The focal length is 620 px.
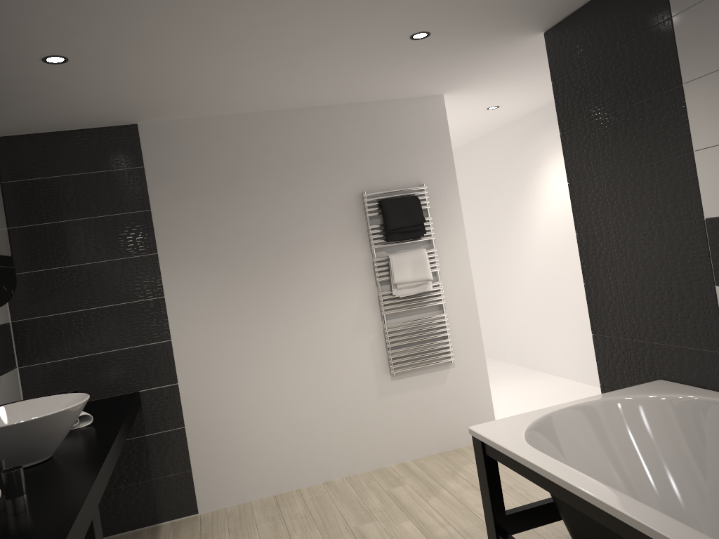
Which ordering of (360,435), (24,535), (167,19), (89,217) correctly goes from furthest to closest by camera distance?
(360,435) → (89,217) → (167,19) → (24,535)

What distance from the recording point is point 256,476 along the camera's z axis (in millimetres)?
4065

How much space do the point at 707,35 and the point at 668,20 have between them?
217mm

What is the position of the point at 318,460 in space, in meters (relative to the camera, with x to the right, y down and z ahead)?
(-0.28, 1.42, 4.17)

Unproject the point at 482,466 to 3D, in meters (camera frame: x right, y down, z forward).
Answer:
(0.52, 0.91, 2.61)

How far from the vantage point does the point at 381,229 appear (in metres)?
4.32

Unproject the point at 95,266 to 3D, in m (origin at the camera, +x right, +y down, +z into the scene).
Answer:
(-1.64, 0.11, 3.87)

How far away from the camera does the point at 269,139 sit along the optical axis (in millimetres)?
4185

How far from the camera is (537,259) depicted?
6091 millimetres

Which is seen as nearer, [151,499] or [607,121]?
[607,121]

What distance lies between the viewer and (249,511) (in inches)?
153

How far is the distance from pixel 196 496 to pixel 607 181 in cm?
309

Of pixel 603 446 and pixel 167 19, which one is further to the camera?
pixel 603 446

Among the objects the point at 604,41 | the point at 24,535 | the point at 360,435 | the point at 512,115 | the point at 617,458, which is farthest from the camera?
the point at 512,115

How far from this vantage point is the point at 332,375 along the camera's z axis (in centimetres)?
422

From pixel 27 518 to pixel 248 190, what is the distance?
2.56 meters

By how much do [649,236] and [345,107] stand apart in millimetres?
2246

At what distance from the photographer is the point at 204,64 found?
3074mm

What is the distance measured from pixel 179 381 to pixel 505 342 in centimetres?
413

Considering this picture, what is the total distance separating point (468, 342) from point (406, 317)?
0.50 metres

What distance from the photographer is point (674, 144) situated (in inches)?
104

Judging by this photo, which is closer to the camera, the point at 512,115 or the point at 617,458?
the point at 617,458

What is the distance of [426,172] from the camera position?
446cm
